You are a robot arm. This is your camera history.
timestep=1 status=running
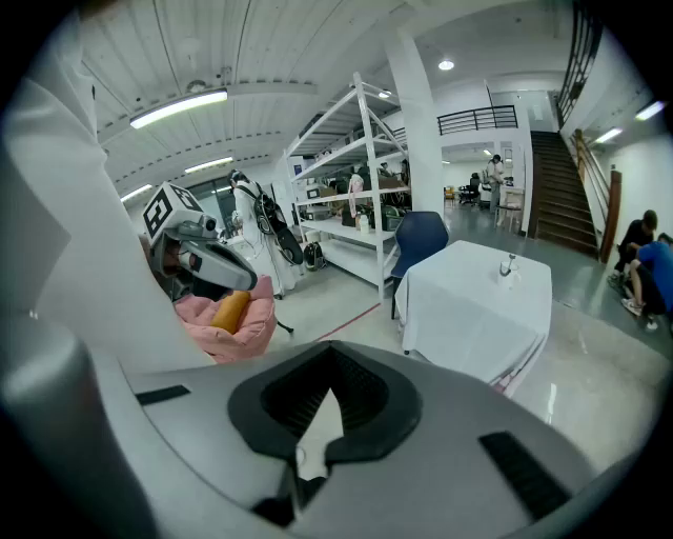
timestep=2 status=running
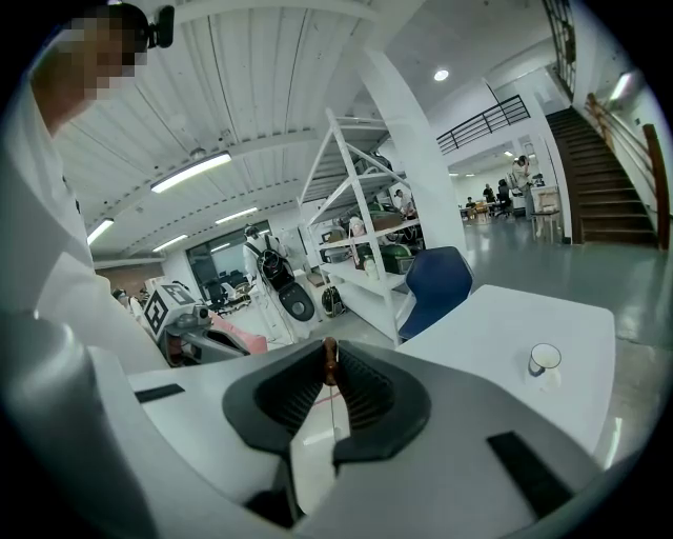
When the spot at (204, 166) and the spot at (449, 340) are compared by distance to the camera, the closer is the spot at (449, 340).
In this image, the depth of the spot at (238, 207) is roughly 4.14 metres.
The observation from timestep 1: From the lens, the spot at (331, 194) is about 1.88 metres away.
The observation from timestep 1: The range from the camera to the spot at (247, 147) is 3.35 metres.
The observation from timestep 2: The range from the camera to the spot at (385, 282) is 1.11 metres.
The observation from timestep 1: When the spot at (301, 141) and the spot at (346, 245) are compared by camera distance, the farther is the spot at (346, 245).
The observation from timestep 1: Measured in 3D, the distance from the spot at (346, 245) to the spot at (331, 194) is 0.97 metres.
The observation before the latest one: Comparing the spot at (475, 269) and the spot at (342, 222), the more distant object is the spot at (342, 222).
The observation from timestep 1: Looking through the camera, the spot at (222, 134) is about 2.33 metres away.
